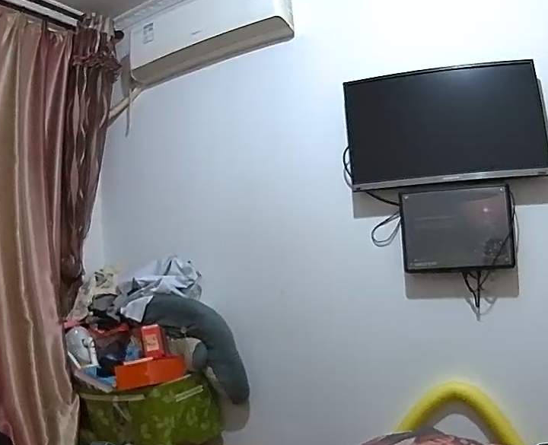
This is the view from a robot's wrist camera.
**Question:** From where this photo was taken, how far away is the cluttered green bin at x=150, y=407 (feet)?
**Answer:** 5.0

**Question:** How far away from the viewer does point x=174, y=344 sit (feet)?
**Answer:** 5.9

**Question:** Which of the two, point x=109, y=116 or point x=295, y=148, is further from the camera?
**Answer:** point x=109, y=116

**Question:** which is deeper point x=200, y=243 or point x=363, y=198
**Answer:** point x=200, y=243

